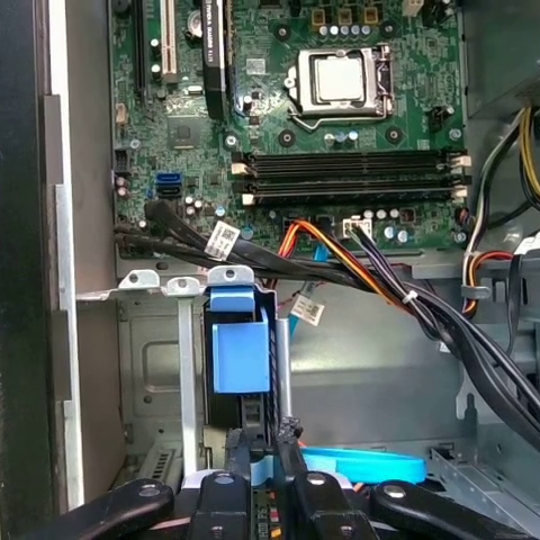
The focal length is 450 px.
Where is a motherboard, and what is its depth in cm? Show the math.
Position in the image: (266, 113)
Edge pixels: (113, 126), (462, 126)
Apparent size = 462 - 113 = 349 px
Real size ≈ 24.5 cm
Distance = focal length · real size / apparent size = 450 · 24.5 / 349 = 31.6 cm
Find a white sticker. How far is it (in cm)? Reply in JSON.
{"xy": [224, 236], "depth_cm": 23.6}
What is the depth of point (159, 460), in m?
0.292
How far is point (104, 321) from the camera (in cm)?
28.2
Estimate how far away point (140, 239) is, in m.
0.265
